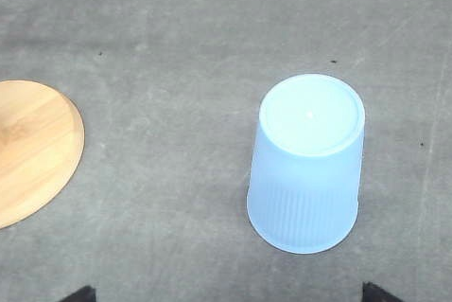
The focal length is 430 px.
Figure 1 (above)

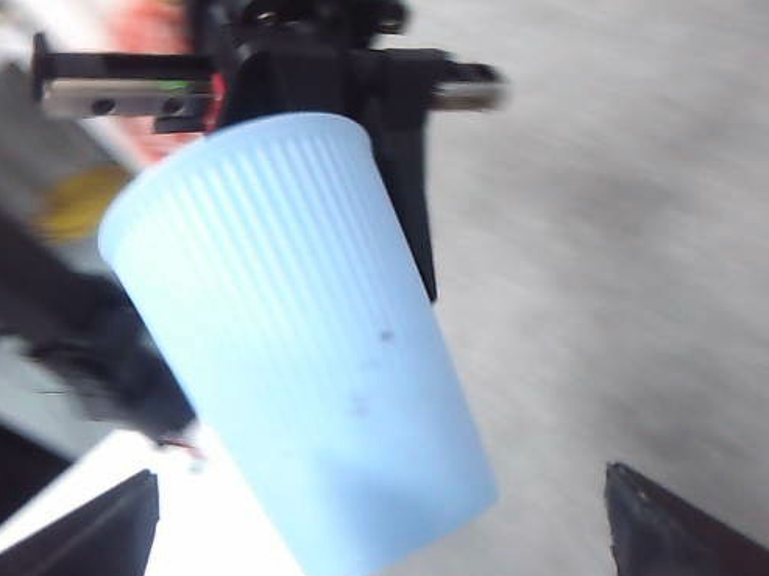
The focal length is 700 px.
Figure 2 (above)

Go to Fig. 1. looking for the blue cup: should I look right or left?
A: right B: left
A
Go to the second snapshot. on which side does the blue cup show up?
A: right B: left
B
